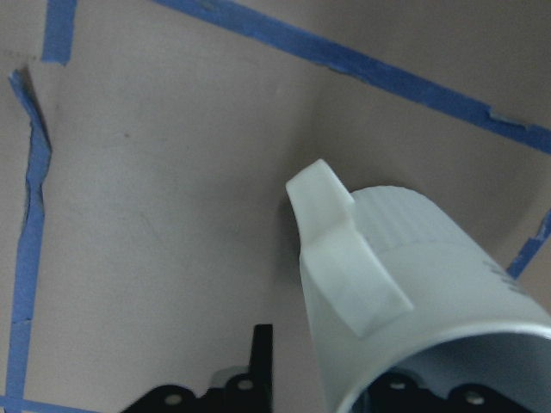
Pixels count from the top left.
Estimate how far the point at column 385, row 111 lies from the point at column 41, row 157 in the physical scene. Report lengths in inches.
5.8 inches.
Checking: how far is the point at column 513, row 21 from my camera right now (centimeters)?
15.8 centimeters.
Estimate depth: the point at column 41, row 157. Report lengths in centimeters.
16.9 centimeters.
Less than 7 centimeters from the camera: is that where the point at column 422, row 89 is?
No.
